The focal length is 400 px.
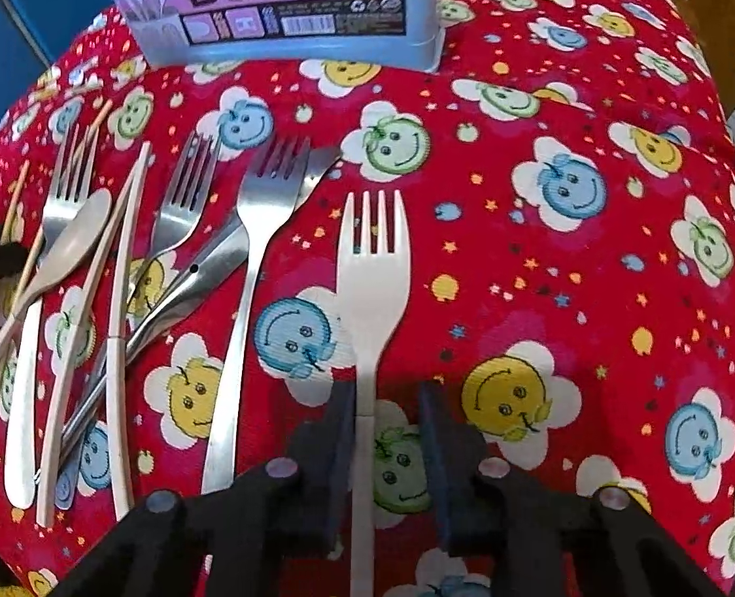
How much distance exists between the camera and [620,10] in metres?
0.197

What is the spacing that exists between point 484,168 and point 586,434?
4.11 inches

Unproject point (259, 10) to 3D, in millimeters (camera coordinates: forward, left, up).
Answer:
(154, 55, 140)

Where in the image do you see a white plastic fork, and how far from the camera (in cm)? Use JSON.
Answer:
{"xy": [373, 270], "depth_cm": 13.8}

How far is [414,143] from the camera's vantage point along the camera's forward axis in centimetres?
15.2

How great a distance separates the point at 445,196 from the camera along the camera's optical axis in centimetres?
14.6

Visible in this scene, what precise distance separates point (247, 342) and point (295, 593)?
88mm

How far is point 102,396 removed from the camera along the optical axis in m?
0.129

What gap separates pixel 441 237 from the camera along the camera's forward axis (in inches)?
5.54

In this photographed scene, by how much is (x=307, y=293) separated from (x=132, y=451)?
0.092 metres

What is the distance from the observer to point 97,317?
145 mm

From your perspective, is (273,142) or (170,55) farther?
(170,55)

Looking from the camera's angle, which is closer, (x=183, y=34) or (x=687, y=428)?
(x=687, y=428)

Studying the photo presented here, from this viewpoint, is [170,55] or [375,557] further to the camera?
[170,55]

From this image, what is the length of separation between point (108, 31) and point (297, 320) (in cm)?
35.8

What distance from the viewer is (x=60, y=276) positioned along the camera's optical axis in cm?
14.7

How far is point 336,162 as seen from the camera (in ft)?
0.522

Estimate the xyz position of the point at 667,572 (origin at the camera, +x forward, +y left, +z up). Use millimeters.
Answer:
(43, -52, -49)
